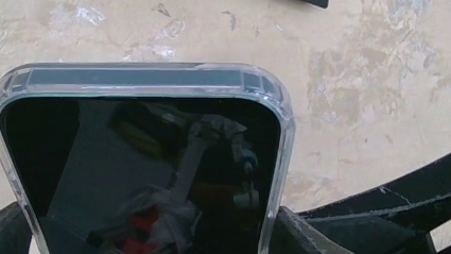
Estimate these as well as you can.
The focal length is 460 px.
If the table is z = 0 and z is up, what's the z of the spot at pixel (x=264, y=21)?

Around 0.0cm.

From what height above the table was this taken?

Around 37.5cm.

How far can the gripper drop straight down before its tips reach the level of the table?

Around 23.7cm.

